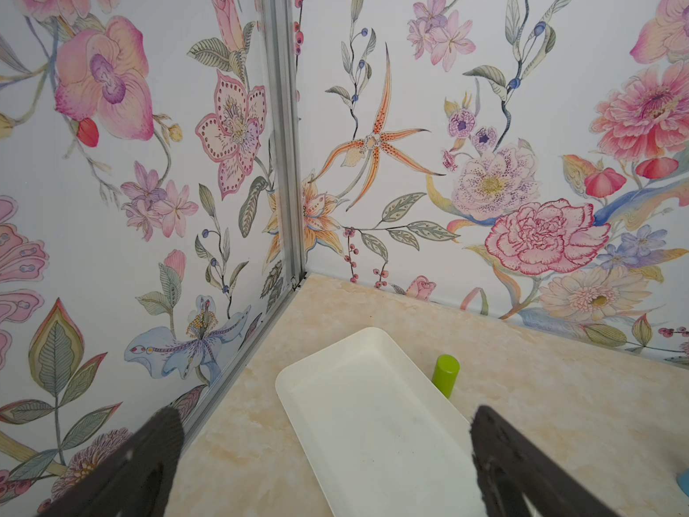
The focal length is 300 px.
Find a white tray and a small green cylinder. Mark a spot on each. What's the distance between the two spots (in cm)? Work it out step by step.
White tray: at (383, 434), depth: about 38.5 cm
Small green cylinder: at (447, 366), depth: about 39.9 cm
Difference in the image plane: about 11.9 cm
Depth difference = 39.9 - 38.5 = 1.4 cm
Straight-line distance = sqrt(difference in the image plane^2 + depth difference^2) = sqrt(11.9^2 + 1.4^2) = 12.0 cm
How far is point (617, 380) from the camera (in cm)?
44.7
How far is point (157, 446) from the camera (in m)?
0.082
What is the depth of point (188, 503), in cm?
32.6
